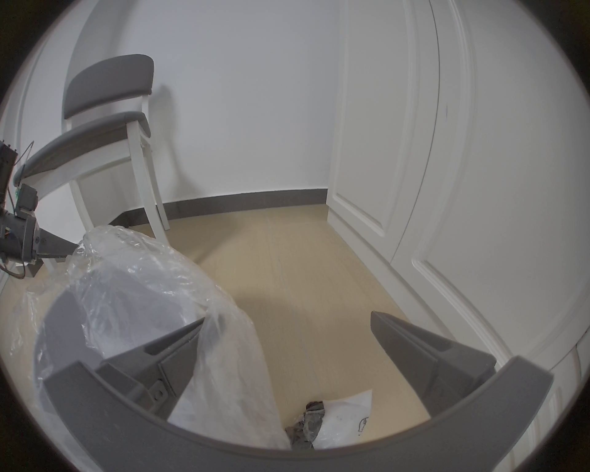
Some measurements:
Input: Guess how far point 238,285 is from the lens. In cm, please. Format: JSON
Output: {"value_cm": 40.0}
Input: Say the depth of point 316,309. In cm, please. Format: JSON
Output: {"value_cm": 35.2}
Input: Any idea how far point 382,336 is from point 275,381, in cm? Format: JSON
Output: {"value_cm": 25.7}
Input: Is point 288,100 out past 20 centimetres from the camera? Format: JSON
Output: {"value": true}
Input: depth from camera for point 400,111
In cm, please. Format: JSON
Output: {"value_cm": 24.4}
